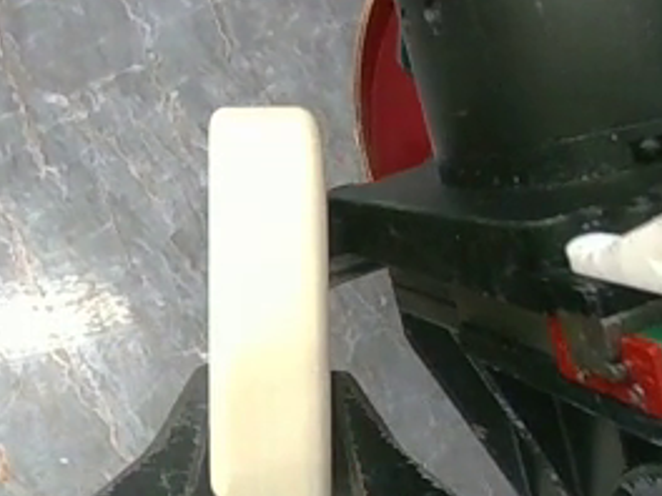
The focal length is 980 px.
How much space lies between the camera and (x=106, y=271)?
1.272 feet

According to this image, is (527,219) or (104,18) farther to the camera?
(104,18)

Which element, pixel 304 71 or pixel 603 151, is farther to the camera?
pixel 304 71

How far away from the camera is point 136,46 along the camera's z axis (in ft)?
1.375

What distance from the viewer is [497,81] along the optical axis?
4.91 inches

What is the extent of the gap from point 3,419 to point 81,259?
0.069 metres

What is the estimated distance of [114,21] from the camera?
16.61 inches

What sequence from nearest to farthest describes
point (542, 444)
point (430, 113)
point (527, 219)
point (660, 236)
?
point (660, 236)
point (527, 219)
point (430, 113)
point (542, 444)

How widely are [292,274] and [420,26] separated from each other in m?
0.052

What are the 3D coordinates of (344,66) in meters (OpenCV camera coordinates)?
(0.006, -0.078, 0.425)

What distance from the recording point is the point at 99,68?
41.4 centimetres

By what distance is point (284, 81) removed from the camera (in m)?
0.420

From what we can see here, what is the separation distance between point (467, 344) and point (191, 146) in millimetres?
281

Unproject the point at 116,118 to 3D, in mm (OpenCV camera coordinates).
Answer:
(-90, -54, 408)

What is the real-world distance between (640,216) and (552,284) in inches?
0.44

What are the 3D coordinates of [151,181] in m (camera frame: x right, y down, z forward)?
(-0.074, -0.027, 0.401)

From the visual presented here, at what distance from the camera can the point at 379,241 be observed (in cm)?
15.2

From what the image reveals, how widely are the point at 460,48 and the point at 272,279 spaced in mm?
48

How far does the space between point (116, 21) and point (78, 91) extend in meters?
0.037

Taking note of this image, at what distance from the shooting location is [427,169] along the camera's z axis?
6.47 inches

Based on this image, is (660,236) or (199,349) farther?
(199,349)

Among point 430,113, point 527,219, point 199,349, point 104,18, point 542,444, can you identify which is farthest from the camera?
point 104,18

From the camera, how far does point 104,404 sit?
372mm
